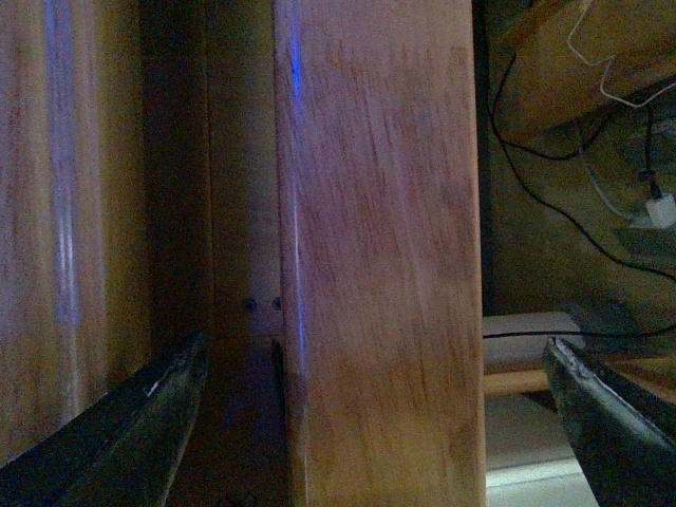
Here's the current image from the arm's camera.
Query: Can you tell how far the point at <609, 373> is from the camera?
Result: 86 mm.
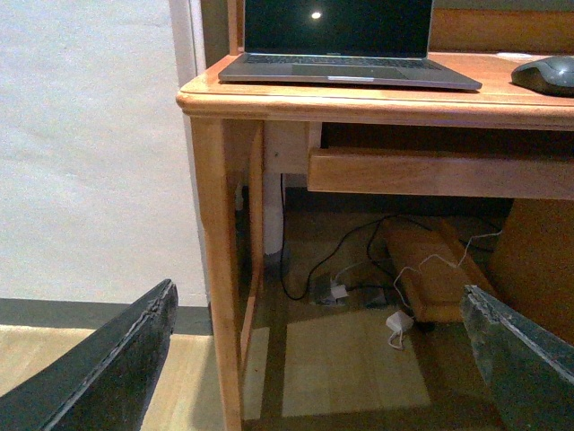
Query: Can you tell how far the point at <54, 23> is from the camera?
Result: 590 mm.
